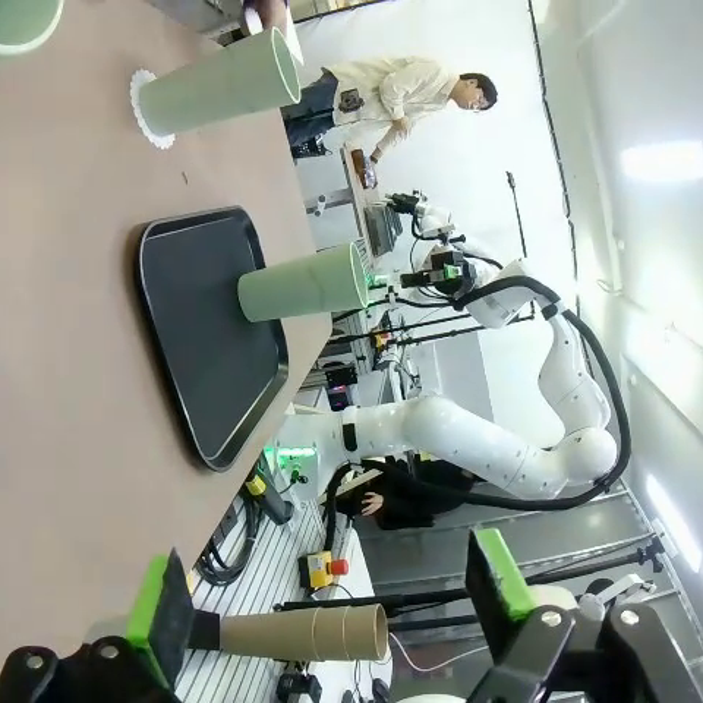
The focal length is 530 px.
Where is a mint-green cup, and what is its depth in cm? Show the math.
Location: (325, 281)
Edge pixels: (298, 260), (306, 314)
Size in the image = sqrt((306 - 298)^2 + (314 - 260)^2) = 55 px
Real size ≈ 6.9 cm
Distance from the camera = focal length * real size / size in the image = 530 * 6.9 / 55 = 66.5 cm
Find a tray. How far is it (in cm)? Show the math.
Location: (224, 362)
Edge pixels: (184, 216), (245, 439)
Size in the image = sqrt((245 - 184)^2 + (439 - 216)^2) = 231 px
Real size ≈ 26.2 cm
Distance from the camera = focal length * real size / size in the image = 530 * 26.2 / 231 = 60.1 cm
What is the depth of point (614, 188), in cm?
343.3
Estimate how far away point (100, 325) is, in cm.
39.4
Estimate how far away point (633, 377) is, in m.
3.719
